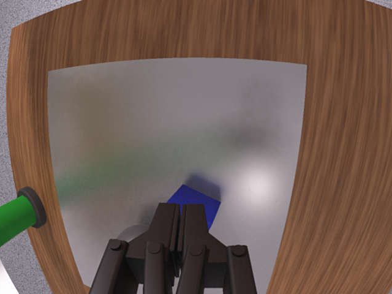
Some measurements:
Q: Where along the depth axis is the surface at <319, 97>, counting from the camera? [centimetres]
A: about 19.9 centimeters
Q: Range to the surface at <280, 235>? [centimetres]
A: about 24.1 centimeters
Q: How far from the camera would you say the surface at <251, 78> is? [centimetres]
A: about 21.4 centimeters
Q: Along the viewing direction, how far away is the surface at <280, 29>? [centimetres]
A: about 19.5 centimeters
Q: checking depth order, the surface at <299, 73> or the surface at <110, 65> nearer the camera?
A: the surface at <299, 73>
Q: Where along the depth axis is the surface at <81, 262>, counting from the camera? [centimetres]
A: about 36.8 centimeters
